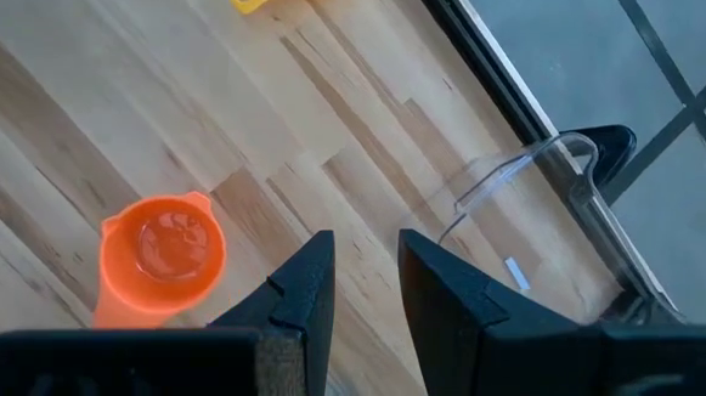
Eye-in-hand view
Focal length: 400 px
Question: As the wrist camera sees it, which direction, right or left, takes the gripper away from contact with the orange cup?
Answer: Right.

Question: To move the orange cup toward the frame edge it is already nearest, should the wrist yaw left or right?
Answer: Right.

